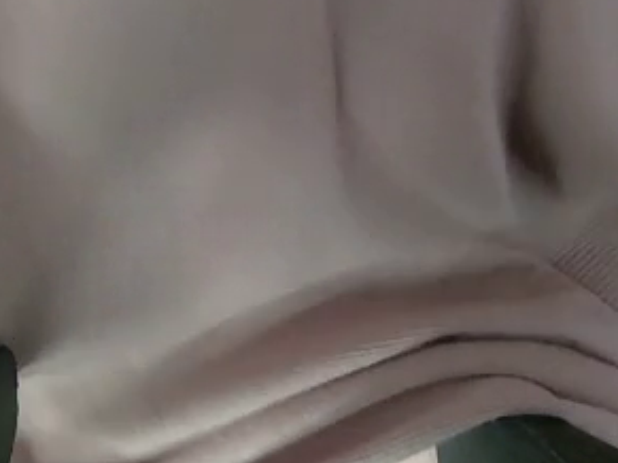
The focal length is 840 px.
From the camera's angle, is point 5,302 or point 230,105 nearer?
point 230,105

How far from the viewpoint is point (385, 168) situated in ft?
0.39

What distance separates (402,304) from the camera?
132 millimetres

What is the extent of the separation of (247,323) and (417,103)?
48 millimetres

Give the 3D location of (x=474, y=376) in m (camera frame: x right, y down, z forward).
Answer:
(0.025, 0.022, 0.129)

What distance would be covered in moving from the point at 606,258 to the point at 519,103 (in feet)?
0.10

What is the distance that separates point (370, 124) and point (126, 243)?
4.3cm

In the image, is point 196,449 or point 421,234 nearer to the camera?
point 421,234

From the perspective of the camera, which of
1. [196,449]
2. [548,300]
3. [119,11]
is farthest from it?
[196,449]

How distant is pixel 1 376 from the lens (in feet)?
0.44

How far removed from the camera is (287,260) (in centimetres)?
12.8

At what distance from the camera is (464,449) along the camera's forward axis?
0.415 feet

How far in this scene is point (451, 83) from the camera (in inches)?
4.27

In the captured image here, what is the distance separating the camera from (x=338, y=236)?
12.5 centimetres

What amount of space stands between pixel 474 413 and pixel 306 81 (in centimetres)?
5.3

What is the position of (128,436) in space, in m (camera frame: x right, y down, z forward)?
(-0.034, 0.039, 0.155)

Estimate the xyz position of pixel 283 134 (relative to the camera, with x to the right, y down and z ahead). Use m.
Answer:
(-0.004, -0.013, 0.115)

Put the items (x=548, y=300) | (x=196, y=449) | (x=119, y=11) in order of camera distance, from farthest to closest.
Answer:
(x=196, y=449) → (x=548, y=300) → (x=119, y=11)

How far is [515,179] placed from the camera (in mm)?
119

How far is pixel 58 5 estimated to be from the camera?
0.349ft

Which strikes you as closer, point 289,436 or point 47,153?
point 47,153

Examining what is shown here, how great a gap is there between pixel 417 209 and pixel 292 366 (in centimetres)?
3.5

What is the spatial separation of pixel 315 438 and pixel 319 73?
70mm
